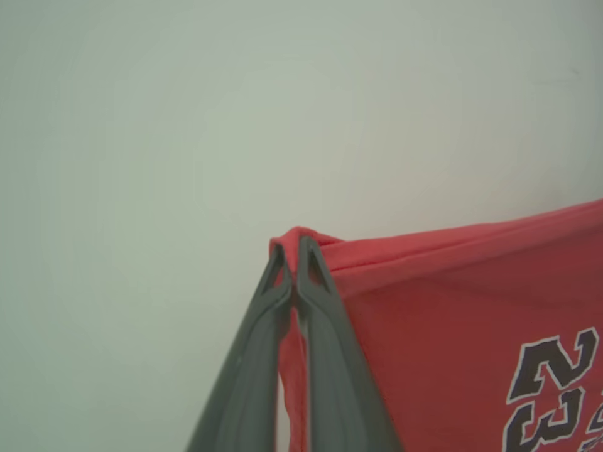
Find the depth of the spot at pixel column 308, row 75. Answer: Depth: 355 mm.
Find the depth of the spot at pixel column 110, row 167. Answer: Depth: 216 mm.
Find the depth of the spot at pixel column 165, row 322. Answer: Depth: 231 mm.
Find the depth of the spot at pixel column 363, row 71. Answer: Depth: 374 mm.
